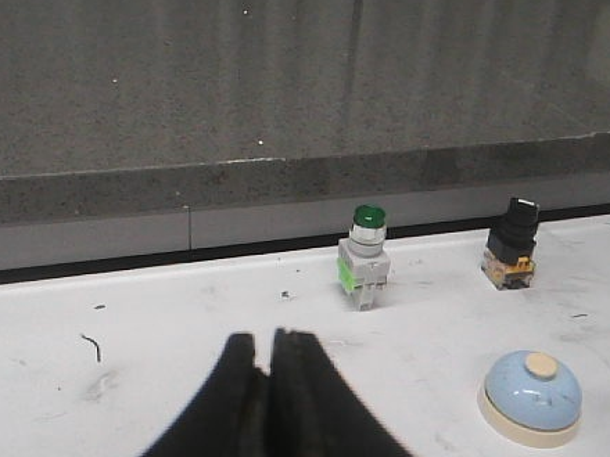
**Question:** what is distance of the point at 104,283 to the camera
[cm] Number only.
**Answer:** 54.4

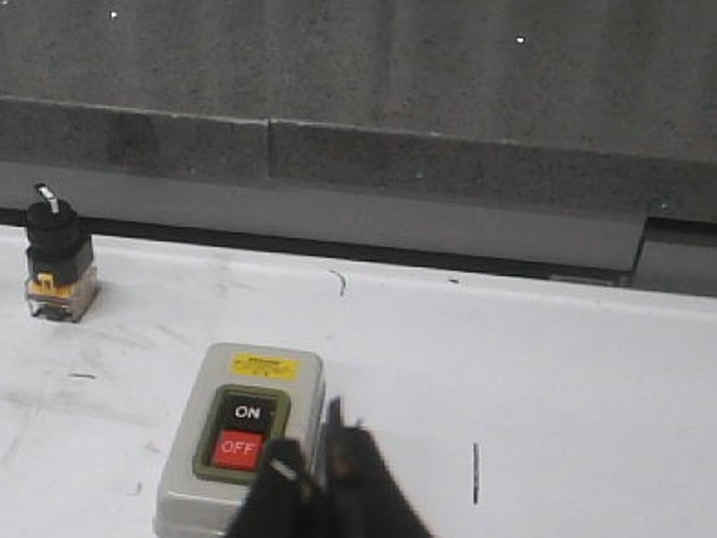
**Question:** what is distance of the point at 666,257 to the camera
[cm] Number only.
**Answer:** 55.4

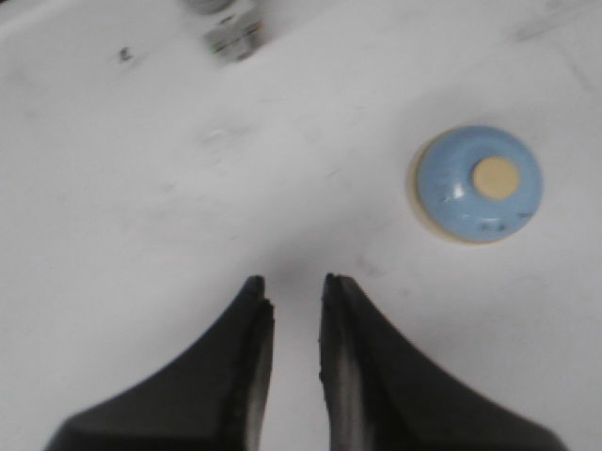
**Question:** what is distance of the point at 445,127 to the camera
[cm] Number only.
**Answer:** 24.9

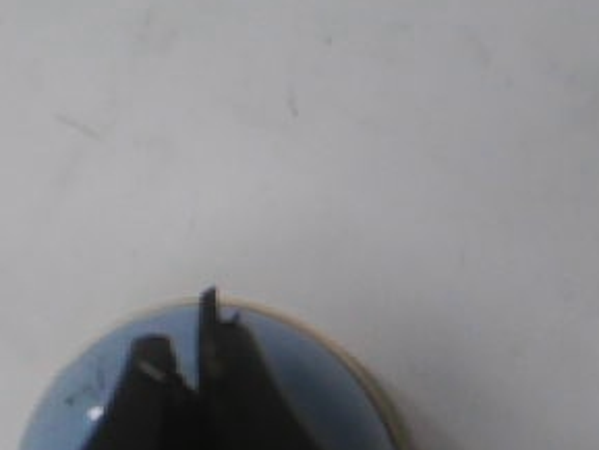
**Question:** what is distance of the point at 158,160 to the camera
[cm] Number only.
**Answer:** 18.8

